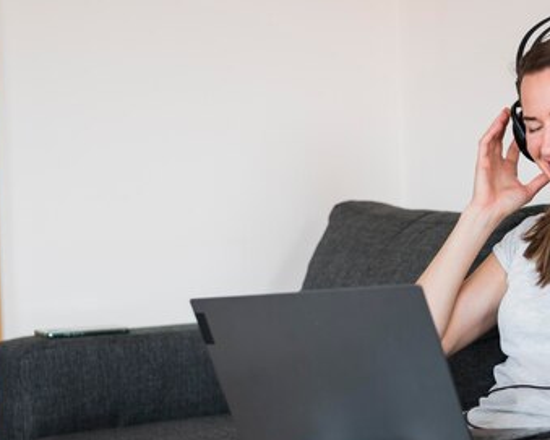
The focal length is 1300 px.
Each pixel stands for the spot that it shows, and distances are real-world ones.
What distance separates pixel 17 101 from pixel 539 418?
1441mm

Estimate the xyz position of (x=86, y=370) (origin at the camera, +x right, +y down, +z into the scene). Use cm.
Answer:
(-37, 30, 258)

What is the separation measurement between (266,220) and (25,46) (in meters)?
0.72

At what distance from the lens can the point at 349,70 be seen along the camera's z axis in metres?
3.34

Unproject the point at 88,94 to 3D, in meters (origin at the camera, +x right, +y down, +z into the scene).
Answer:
(-0.41, -0.28, 2.92)

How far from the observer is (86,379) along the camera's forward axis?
258 cm

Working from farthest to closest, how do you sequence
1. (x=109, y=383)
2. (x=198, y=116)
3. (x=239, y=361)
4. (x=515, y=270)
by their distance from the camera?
(x=198, y=116) → (x=109, y=383) → (x=515, y=270) → (x=239, y=361)

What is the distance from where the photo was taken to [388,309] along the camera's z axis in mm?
1553

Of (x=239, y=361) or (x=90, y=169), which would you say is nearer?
(x=239, y=361)

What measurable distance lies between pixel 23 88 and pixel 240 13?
61 cm

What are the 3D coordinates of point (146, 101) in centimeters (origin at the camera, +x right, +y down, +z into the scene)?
(-29, -27, 301)

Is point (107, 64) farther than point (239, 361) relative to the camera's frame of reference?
Yes

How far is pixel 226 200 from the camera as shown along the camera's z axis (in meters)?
3.12

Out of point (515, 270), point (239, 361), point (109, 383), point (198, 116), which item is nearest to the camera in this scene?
point (239, 361)

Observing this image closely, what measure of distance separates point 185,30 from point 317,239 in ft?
2.02

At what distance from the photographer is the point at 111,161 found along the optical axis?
9.68 feet

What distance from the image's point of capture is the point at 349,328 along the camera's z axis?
1.60 meters

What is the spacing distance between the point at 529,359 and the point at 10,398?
1.06 meters

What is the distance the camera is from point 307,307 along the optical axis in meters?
1.63

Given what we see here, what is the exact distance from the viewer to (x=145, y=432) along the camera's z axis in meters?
2.48

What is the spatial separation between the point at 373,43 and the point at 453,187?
0.46 m

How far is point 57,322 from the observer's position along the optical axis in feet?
9.41

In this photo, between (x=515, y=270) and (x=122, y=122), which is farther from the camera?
(x=122, y=122)
